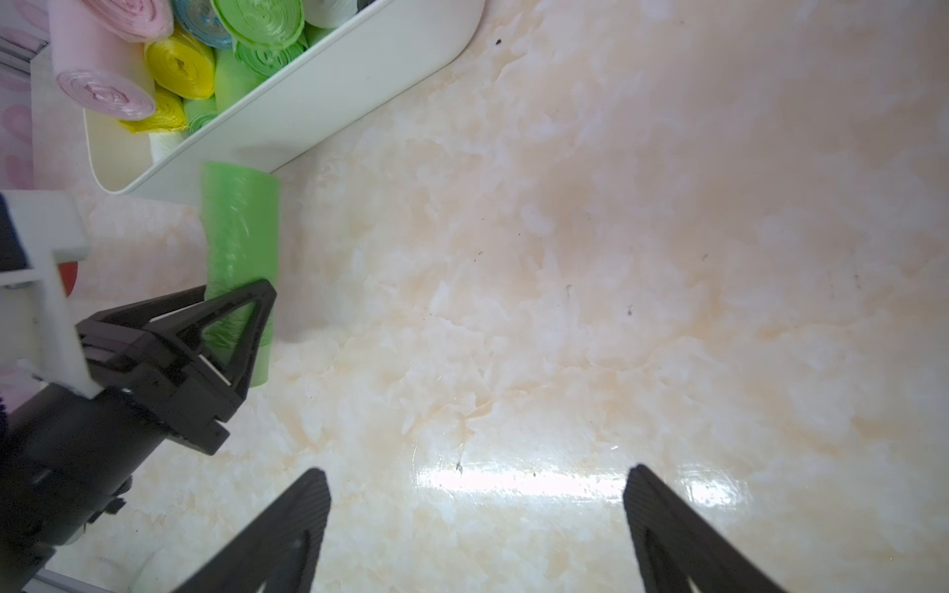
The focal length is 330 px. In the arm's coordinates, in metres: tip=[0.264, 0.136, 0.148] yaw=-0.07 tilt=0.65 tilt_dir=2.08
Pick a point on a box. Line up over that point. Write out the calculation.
Box: at (319, 104)
Going straight down, the gripper lands at: (549, 392)
Offset right in the image ≈ -0.149 m
Offset up in the image ≈ 0.186 m
Image right, in the arm's axes = (cos(yaw), sin(yaw)) = (cos(-0.07), sin(-0.07)) = (0.998, -0.070)
Image up, in the arm's axes = (-sin(yaw), cos(yaw)) = (0.070, 0.998)
Move = offset right * image right + offset up * image up = -0.149 * (0.998, -0.070) + 0.186 * (0.070, 0.998) = (-0.136, 0.196) m
Goal = tip + move = (0.264, 0.136) + (-0.136, 0.196) = (0.128, 0.332) m
Length of the move = sqrt((-0.136)^2 + 0.196^2) = 0.239 m
Already lined up (within 0.02 m)? 0.239 >= 0.02, so no
